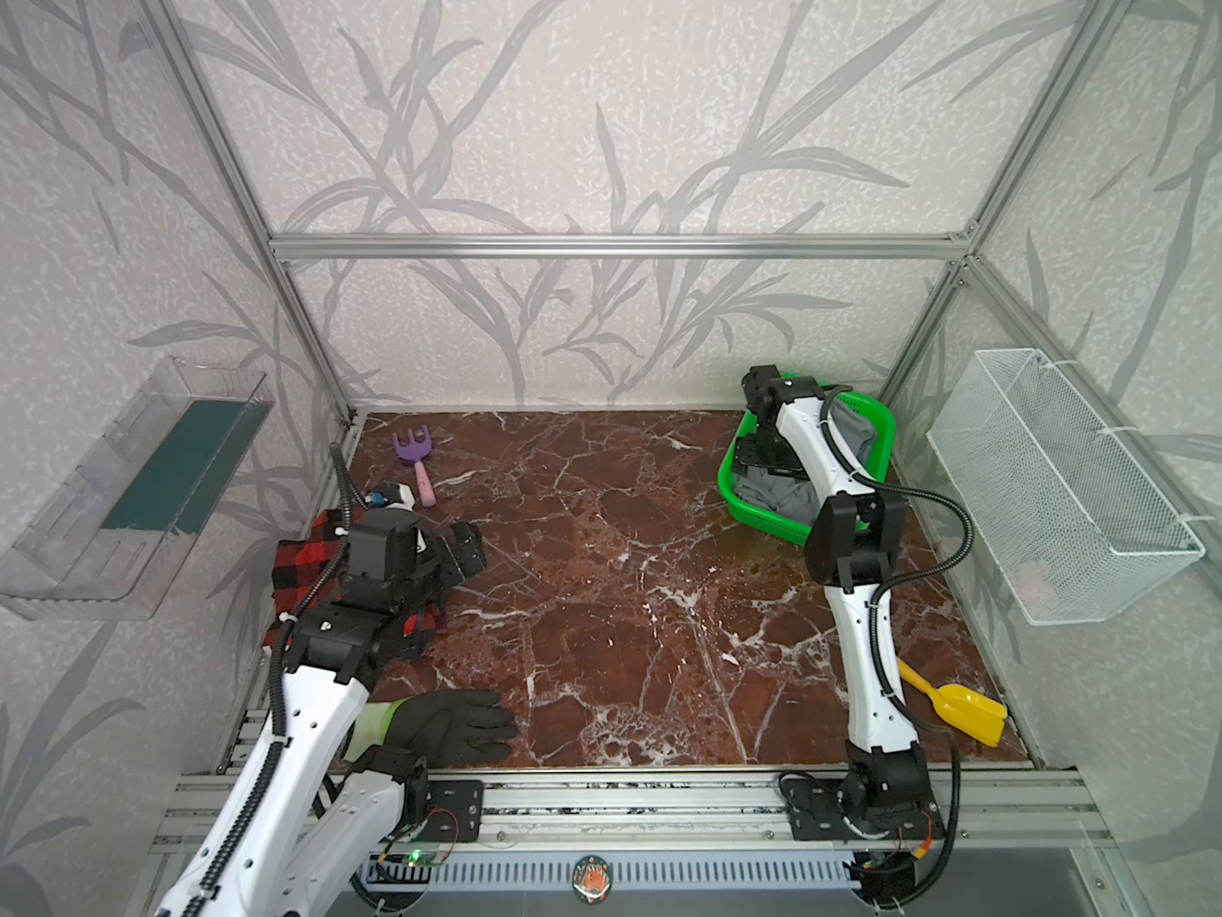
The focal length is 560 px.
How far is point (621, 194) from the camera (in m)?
0.93
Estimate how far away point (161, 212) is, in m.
0.76
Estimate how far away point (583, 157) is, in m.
0.88
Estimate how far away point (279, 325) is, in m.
1.04
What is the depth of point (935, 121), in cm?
84.5
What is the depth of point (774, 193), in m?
0.93
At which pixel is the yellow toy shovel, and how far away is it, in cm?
(969, 712), 83.5 cm
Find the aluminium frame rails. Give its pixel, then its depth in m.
(567, 811), 0.767 m
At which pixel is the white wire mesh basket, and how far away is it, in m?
(1065, 537), 0.788 m
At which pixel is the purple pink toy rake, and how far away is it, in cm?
(415, 448), 117.0 cm
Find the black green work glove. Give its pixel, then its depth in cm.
(394, 736), 81.6 cm
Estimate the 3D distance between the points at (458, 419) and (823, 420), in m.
0.77
